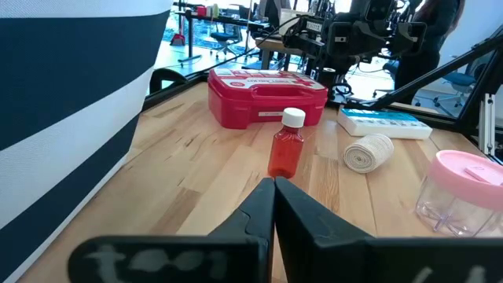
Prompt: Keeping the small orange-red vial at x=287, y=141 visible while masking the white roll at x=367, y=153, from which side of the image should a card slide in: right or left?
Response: Right

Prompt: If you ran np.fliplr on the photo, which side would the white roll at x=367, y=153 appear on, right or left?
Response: Left

